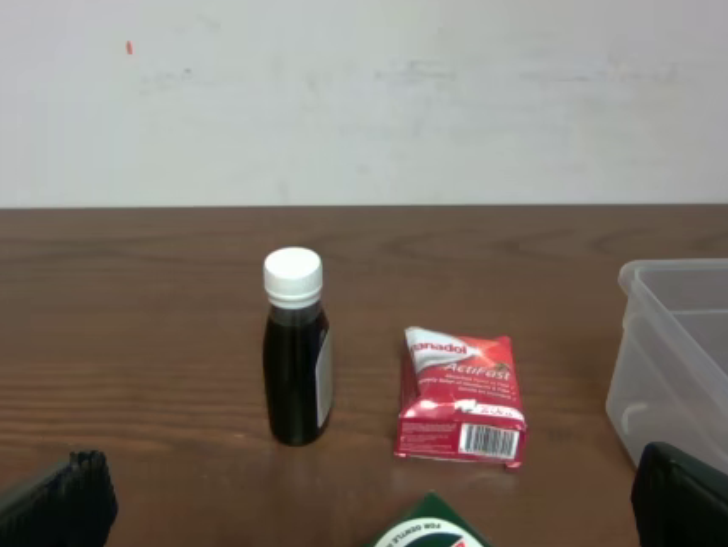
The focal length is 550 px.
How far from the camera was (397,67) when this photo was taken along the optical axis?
0.543 meters

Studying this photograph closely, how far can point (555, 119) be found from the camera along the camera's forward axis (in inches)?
22.67

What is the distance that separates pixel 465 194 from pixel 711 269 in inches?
13.28

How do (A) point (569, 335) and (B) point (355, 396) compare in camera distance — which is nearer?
(B) point (355, 396)

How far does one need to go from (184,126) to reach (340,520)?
1.433 ft

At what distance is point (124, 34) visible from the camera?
0.520 metres

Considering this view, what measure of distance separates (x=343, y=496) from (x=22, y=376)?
0.793ft

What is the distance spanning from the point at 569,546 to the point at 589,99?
451mm

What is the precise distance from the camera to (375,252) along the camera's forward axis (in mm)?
531

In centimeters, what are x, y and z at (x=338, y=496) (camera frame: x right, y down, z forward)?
(-1.4, 11.9, 29.1)

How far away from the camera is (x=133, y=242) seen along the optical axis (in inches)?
21.58

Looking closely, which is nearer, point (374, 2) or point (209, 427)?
point (209, 427)

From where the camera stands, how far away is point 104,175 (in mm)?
594

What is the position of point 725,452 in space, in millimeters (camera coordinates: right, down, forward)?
(149, 74, 226)

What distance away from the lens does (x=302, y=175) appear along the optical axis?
1.971 ft

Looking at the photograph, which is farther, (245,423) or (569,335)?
(569,335)

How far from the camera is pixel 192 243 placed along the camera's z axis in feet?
1.787

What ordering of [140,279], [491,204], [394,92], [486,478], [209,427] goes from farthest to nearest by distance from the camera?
1. [491,204]
2. [394,92]
3. [140,279]
4. [209,427]
5. [486,478]

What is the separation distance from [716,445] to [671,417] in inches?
1.36

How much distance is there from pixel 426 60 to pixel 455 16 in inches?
1.84

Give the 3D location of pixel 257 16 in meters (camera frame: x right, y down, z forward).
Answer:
(-0.100, -0.241, 0.515)

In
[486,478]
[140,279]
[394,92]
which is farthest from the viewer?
[394,92]

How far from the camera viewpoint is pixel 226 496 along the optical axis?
29.0 cm
